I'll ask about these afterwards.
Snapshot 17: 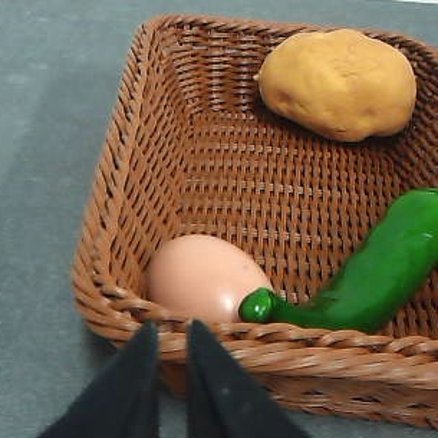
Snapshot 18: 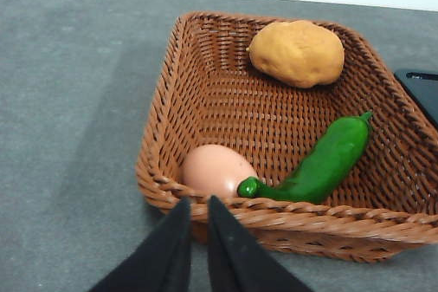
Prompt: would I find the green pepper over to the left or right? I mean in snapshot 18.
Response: Right.

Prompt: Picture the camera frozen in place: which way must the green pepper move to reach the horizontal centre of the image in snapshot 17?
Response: Left.

